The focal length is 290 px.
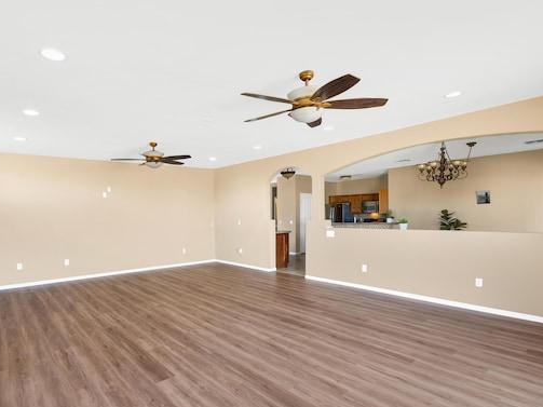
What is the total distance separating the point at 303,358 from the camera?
2789 mm

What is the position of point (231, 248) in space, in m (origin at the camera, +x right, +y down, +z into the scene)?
(-1.14, 1.26, 7.97)

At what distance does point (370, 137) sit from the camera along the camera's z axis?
5176mm

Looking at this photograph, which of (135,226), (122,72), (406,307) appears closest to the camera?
(122,72)

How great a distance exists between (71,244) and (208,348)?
478 cm

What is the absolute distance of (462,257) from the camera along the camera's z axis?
4493 mm

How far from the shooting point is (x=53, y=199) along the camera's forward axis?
5.72 m

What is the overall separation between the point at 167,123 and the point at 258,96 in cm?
202

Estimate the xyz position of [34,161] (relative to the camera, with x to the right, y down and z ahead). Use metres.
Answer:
(-4.87, -0.86, 5.54)

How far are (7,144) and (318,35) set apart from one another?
549 cm

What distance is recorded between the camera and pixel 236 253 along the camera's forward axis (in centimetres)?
781

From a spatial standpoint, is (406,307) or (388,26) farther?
(406,307)

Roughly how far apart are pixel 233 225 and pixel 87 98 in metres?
5.24

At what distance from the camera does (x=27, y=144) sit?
4.72 meters

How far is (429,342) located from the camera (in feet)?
10.6

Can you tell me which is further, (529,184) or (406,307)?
(529,184)

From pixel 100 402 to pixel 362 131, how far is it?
15.5 feet

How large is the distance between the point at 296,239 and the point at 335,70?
7.53 metres

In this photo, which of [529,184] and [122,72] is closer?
[122,72]

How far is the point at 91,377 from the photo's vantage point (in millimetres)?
2332

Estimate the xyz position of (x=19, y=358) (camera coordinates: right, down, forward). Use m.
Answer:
(-2.47, 1.53, 2.58)

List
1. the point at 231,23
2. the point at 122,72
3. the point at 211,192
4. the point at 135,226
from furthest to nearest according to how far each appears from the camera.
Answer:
the point at 211,192, the point at 135,226, the point at 122,72, the point at 231,23

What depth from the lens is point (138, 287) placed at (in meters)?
5.30
